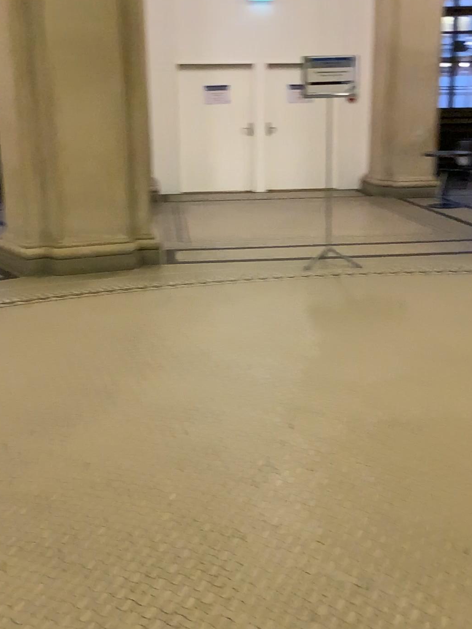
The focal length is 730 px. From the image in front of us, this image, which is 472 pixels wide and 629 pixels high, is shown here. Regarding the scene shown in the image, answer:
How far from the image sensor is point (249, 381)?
12.0 feet

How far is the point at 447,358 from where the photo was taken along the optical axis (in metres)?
3.94

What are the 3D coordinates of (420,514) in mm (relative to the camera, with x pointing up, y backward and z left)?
(-677, -2485, -622)

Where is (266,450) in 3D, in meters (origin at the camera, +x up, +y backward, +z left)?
(-0.55, -2.95, -0.12)

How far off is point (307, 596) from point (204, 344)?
7.37 ft

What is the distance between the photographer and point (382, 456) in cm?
288

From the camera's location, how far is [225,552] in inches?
90.6

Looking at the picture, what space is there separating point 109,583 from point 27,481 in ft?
2.36

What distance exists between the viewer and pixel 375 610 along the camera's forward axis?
204cm

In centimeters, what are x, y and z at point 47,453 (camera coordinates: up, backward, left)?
(-56, -294, 75)

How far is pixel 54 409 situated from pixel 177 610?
1525 millimetres

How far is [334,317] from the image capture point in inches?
183

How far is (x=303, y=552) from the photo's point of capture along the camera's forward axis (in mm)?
2298

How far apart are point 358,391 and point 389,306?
1472 mm

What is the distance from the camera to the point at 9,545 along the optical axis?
2.34m

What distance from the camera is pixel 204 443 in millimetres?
3017
